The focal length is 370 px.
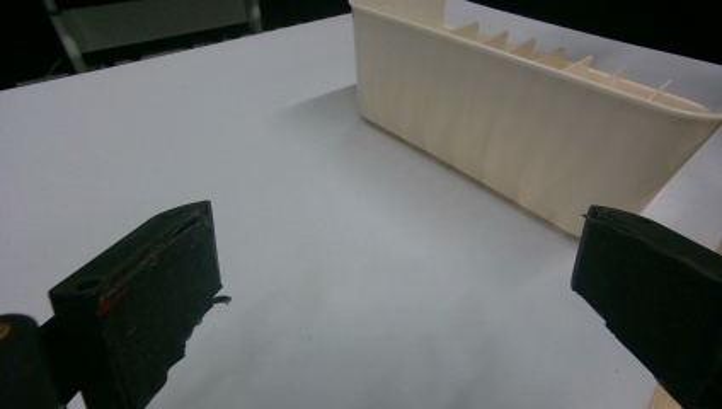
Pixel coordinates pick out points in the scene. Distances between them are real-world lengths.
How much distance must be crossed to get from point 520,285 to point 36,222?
0.927 feet

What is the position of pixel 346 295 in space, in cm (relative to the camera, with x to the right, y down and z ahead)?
(-0.8, 4.7, 19.0)

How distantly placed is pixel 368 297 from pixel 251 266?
0.066m

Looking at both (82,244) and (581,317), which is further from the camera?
(82,244)

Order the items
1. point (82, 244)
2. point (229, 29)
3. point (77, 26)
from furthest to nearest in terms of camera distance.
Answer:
point (229, 29)
point (77, 26)
point (82, 244)

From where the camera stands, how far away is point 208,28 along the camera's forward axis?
1687mm

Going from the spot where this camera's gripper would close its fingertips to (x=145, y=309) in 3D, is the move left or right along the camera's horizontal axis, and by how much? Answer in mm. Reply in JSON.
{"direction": "left", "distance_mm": 48}

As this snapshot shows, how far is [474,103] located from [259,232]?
0.499 feet

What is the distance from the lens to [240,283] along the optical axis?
19.3 centimetres

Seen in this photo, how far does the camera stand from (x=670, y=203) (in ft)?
0.832

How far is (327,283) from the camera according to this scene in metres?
0.195

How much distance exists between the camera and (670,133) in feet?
0.523

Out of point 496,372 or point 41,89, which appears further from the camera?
point 41,89

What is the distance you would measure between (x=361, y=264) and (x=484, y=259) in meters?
0.070

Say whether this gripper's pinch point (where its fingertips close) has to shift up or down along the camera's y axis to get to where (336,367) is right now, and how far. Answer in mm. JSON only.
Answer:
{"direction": "down", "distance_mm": 64}

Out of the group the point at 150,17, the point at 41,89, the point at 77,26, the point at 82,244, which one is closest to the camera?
the point at 82,244

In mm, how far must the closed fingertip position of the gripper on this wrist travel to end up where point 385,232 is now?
111

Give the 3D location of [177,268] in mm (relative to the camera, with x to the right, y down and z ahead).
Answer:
(-37, 13, 74)

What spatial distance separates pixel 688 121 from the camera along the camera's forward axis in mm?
153

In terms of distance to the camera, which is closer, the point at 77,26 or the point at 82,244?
the point at 82,244

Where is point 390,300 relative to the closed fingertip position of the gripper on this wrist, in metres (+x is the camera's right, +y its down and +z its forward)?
(0.006, 0.041, 0.075)

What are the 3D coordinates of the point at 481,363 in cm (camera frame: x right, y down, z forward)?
(5.4, 7.1, 16.5)

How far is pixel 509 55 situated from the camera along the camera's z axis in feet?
0.637

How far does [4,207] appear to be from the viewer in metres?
0.228

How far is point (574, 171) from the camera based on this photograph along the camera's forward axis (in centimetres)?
20.1

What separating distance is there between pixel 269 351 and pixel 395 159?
0.549ft
